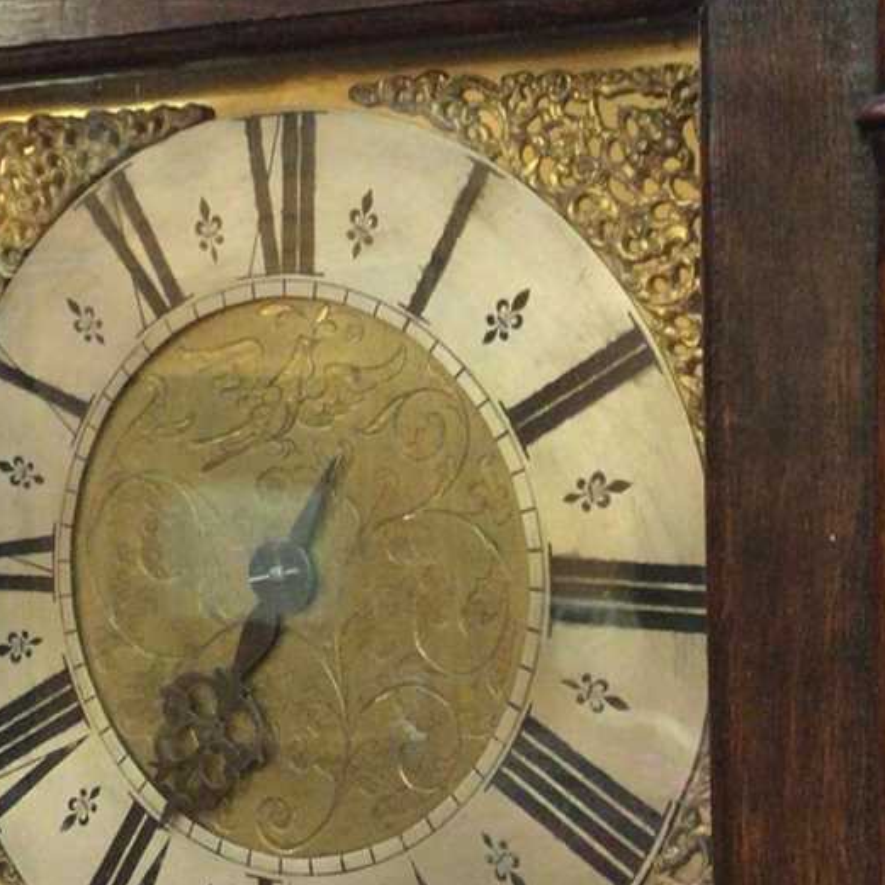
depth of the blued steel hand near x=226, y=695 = 85 centimeters.
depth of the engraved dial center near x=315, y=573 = 84 centimeters.
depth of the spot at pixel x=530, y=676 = 81 centimeters.
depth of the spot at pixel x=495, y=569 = 82 centimeters.
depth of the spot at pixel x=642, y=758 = 80 centimeters.
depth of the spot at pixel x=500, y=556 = 82 centimeters.
